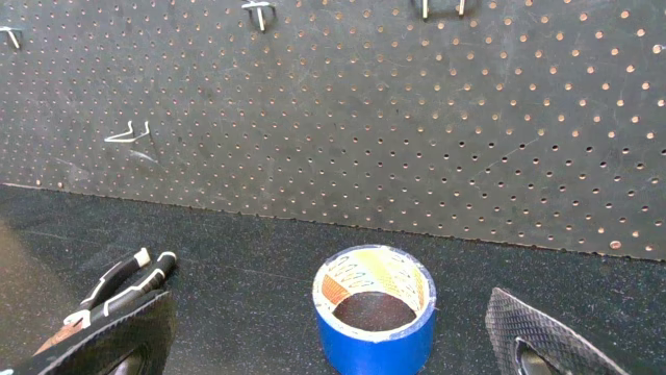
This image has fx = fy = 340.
Could you tell me how far to the left or right the pegboard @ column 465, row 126 is from the fingers? Report lengths in mm. Return JSON. Positive means right.
Answer:
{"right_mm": 120}
How far away is the tape roll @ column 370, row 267 from the hand's fingertips? Report lengths in mm. Return JSON.
Answer:
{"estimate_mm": 197}
